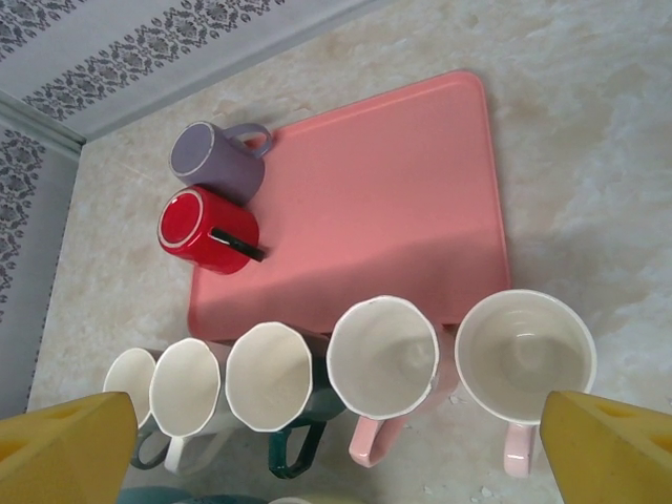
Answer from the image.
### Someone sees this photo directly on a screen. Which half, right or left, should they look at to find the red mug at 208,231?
left

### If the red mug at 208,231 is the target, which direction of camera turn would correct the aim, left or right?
left

